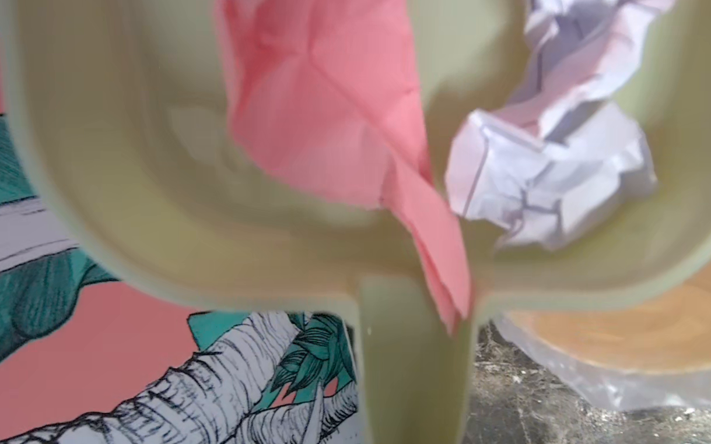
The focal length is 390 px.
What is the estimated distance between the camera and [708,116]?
0.065 m

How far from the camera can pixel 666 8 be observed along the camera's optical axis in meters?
0.068

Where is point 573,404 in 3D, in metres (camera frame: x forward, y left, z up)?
(0.342, -0.208, -0.163)

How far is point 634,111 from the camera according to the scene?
0.076 meters

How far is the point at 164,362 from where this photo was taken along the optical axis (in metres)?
0.378

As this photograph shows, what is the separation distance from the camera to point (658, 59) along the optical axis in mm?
73

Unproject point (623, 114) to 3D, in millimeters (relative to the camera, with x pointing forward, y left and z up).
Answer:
(72, -53, 20)

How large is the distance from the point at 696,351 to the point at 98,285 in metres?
0.400

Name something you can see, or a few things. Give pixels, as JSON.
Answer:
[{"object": "dustpan", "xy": [133, 147]}]

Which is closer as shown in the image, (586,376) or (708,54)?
(708,54)

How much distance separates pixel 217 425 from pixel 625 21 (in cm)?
43.6

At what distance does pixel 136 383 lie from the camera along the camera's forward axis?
357 millimetres

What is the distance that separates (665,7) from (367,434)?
9.2cm

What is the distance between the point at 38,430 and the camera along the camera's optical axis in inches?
11.96

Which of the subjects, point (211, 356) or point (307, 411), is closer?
point (211, 356)

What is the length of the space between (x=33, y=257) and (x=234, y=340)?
17.8cm

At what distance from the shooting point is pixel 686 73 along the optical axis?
0.228 feet

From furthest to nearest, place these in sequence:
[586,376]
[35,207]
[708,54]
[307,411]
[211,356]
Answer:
[307,411] → [211,356] → [35,207] → [586,376] → [708,54]
